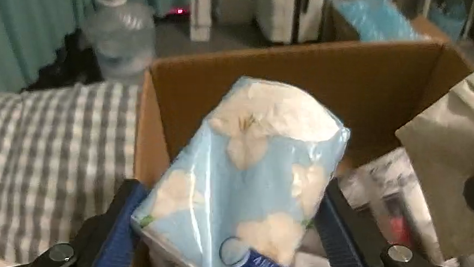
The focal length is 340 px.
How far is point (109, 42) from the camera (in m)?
1.346
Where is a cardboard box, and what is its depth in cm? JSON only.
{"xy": [374, 85], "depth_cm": 23.2}
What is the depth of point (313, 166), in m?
0.101
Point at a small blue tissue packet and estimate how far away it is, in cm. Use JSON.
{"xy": [232, 208], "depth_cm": 9.4}
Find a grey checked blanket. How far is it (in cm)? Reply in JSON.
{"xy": [53, 154], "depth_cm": 28.7}
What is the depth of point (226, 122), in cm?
10.8
